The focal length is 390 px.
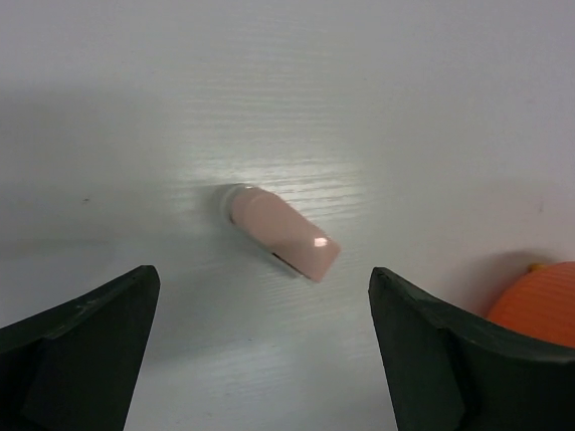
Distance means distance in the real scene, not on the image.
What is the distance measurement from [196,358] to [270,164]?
11.3 cm

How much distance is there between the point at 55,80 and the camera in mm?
177

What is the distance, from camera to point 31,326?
8.6 cm

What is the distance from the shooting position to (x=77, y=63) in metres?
0.179

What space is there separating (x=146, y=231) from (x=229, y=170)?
2.08 inches

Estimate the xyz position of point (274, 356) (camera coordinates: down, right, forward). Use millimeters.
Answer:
(82, -7, 224)

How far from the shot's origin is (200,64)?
0.648ft

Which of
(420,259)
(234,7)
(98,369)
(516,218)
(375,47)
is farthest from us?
(516,218)

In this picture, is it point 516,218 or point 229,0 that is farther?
point 516,218

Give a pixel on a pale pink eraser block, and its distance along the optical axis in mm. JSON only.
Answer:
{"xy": [279, 233], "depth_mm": 181}

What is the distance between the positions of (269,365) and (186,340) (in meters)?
0.051

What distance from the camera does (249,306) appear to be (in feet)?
0.711

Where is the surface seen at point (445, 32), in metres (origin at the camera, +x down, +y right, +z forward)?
(-0.111, 0.096, 0.243)

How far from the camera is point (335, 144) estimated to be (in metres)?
0.225

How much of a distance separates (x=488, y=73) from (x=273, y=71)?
0.144m

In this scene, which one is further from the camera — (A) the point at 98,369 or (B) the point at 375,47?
(B) the point at 375,47

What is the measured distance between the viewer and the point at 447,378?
0.081 m

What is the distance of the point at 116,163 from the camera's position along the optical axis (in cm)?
18.8
